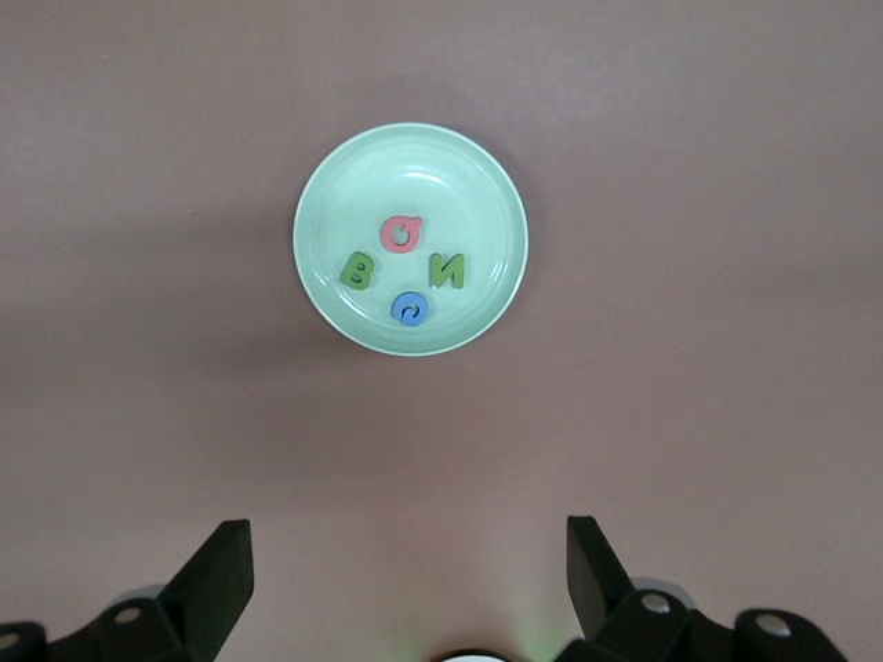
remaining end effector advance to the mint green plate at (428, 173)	31 cm.
